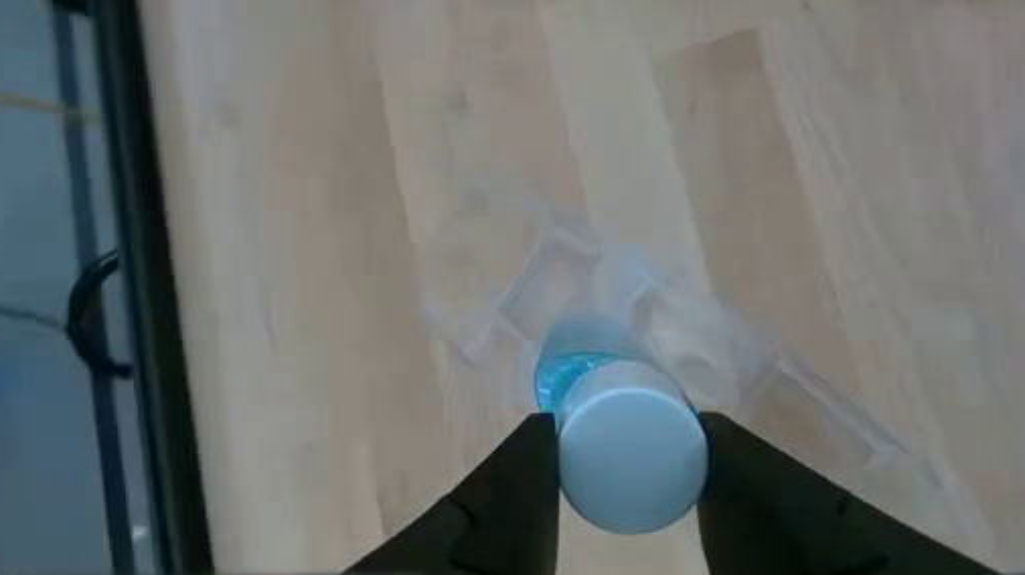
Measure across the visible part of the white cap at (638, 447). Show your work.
True span ≈ 2.1 cm
Edges: (560, 447), (705, 447)
Apparent span = 705 − 560 = 145 px
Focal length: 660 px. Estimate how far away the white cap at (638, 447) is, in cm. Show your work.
Distance from the camera = focal length × true span / apparent span = 660 × 2.1 / 145 = 9.6 cm
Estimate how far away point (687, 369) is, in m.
0.283
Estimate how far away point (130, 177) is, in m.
0.374
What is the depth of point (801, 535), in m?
0.065
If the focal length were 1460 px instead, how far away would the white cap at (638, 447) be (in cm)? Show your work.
Distance from the camera = focal length × true span / apparent span = 1460 × 2.1 / 145 = 21.1 cm
